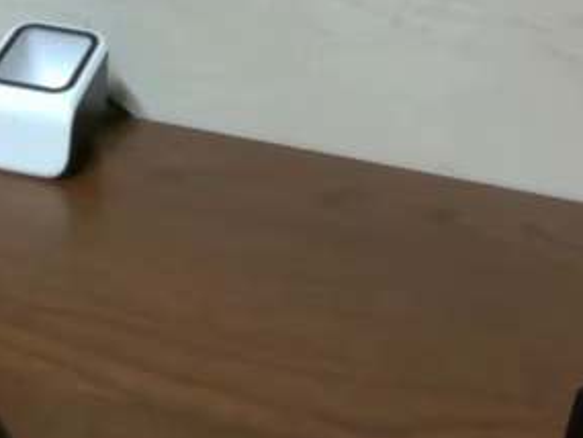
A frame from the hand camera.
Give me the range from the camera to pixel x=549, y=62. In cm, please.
56.9 cm
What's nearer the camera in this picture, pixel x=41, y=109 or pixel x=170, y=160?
pixel x=41, y=109
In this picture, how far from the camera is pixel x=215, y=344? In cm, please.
36.5 cm
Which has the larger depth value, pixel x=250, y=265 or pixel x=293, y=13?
pixel x=293, y=13
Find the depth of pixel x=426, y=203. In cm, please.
56.3 cm
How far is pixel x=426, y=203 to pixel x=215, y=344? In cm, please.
26.3 cm
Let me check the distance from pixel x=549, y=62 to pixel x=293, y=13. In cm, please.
21.5 cm
